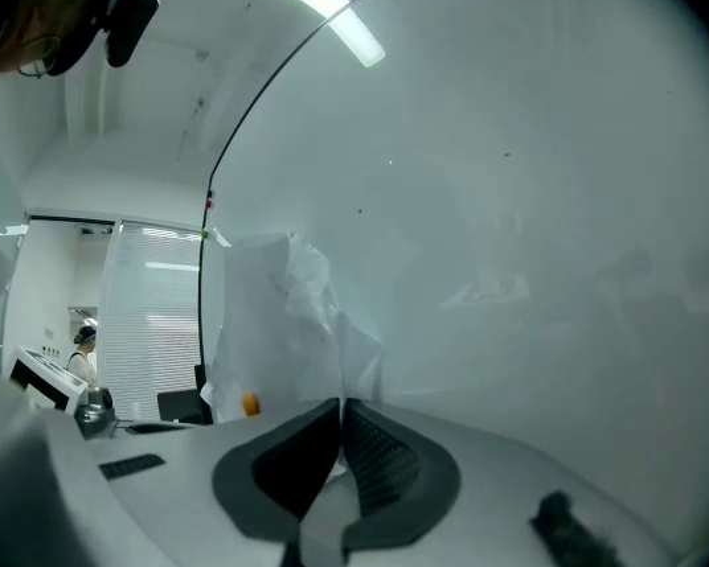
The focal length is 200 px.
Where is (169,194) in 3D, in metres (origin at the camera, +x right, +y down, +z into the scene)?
(-1.773, -0.916, 1.439)

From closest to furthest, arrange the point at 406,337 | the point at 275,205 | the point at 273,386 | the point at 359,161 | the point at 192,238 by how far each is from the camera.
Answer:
1. the point at 406,337
2. the point at 359,161
3. the point at 273,386
4. the point at 275,205
5. the point at 192,238

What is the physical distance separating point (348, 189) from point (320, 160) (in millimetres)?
51

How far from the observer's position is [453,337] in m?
0.076

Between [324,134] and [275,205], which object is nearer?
[324,134]

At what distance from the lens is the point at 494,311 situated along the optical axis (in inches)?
2.67

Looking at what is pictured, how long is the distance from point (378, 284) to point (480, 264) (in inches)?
1.88

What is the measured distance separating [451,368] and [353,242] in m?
0.082

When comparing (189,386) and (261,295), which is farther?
(189,386)

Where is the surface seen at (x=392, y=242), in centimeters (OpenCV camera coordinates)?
(1.9, -2.1, 10.0)

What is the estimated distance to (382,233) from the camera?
0.104 m

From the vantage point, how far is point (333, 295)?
117mm

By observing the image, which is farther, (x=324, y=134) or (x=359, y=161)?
(x=324, y=134)

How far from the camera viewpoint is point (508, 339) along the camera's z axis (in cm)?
6.3

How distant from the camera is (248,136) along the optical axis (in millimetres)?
319

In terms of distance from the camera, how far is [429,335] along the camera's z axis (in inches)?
3.23

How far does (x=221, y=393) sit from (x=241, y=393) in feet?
0.228

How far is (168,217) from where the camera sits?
1383 mm

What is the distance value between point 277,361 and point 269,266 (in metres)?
0.077

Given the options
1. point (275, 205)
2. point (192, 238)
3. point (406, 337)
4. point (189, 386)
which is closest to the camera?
point (406, 337)

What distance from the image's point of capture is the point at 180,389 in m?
1.008

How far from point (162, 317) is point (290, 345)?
5.541 feet

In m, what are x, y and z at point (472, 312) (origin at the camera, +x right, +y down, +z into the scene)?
(0.047, 0.011, 0.073)
